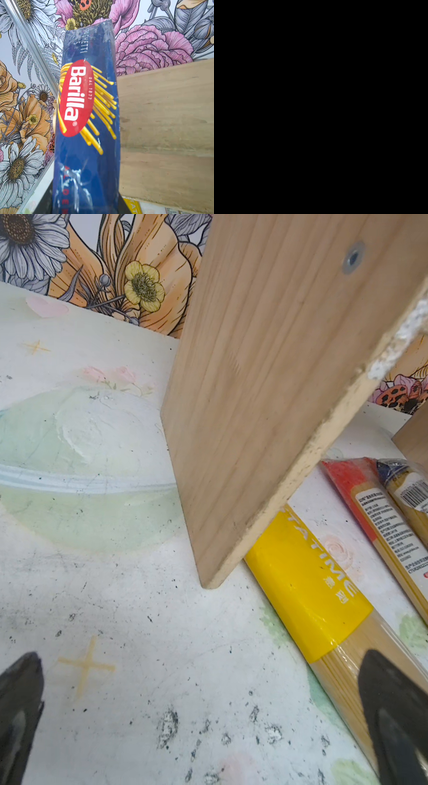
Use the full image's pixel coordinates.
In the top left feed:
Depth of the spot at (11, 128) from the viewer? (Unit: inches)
19.8
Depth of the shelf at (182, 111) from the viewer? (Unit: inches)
8.3
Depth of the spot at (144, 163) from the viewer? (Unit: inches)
14.8
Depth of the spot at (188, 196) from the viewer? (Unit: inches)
12.1
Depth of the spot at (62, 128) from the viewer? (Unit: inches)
2.8
